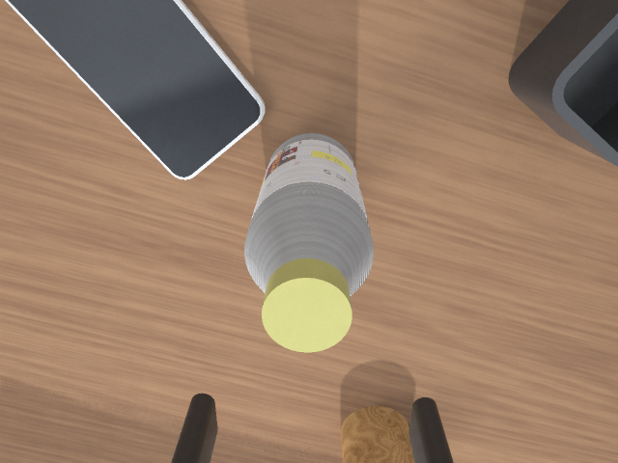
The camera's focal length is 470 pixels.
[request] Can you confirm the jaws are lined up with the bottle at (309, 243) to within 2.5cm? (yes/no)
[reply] yes
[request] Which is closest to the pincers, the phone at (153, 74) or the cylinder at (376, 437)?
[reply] Closest is the phone.
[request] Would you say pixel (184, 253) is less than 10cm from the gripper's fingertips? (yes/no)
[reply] no
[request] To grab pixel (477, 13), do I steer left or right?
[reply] Right for pixel (477, 13).
